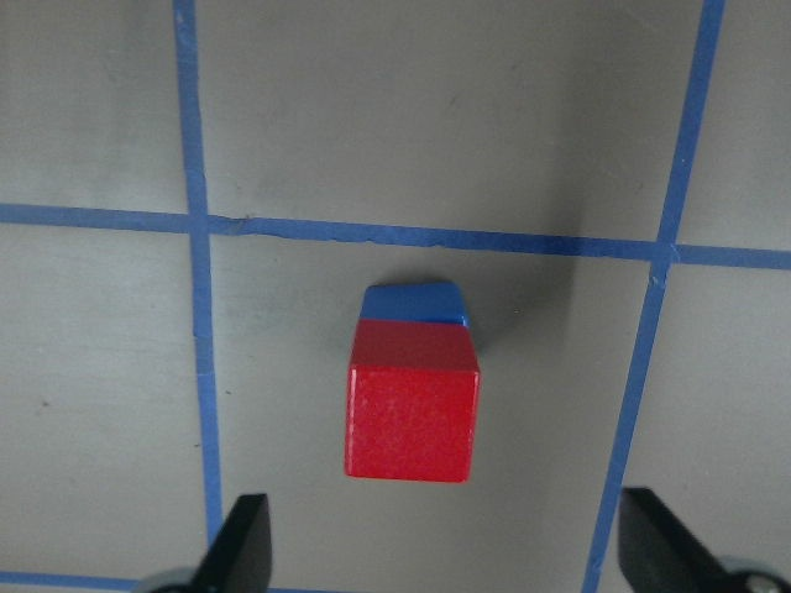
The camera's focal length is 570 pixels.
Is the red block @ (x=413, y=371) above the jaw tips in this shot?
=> yes
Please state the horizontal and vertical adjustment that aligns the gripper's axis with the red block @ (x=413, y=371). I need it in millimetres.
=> left 6 mm, then up 21 mm
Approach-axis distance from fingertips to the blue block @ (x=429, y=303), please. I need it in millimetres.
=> approx. 143 mm
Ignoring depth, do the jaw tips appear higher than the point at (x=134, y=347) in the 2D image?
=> no
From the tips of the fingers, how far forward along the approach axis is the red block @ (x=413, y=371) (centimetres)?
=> approx. 6.7 cm
